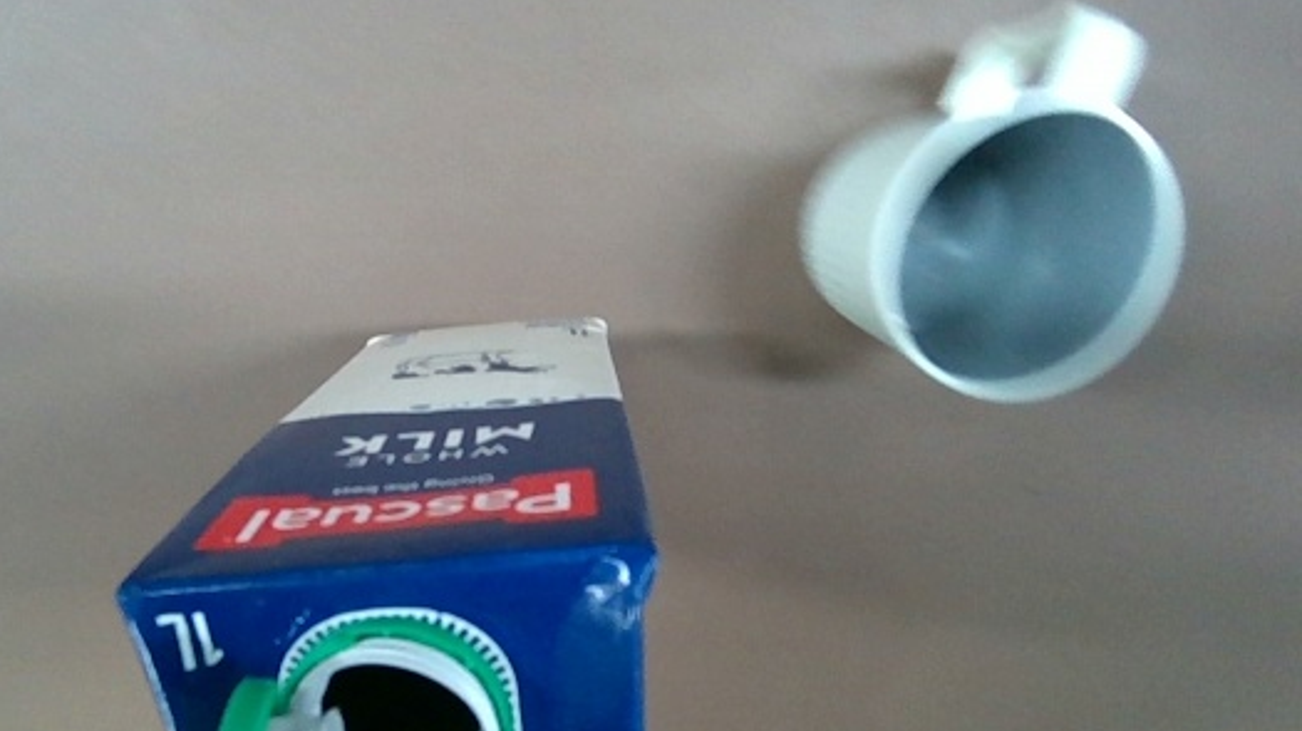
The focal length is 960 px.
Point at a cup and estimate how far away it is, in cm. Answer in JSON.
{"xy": [1000, 234], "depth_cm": 34.4}
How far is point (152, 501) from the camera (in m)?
0.404
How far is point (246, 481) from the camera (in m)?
0.162
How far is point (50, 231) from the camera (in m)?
0.367
